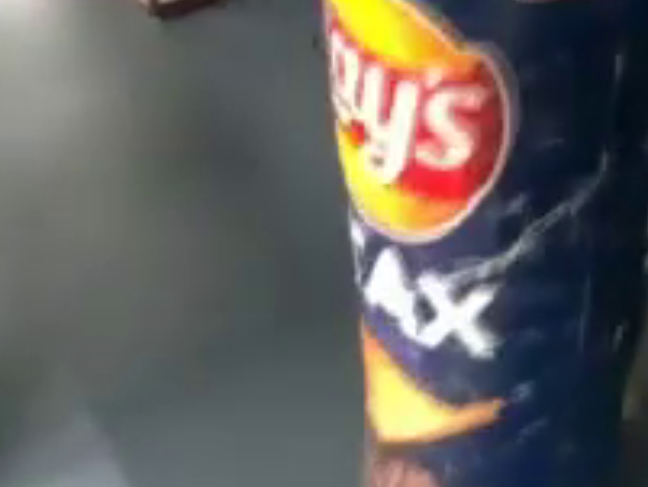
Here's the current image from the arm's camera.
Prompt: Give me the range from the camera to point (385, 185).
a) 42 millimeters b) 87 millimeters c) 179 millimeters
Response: c

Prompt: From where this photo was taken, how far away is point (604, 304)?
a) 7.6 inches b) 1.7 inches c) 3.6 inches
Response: a

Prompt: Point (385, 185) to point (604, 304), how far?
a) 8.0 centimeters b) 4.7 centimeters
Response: b

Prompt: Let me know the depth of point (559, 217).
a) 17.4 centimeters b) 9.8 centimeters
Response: a

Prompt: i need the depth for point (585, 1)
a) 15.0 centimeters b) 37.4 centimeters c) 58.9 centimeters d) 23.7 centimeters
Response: a

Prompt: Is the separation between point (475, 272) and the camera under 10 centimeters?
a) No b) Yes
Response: a

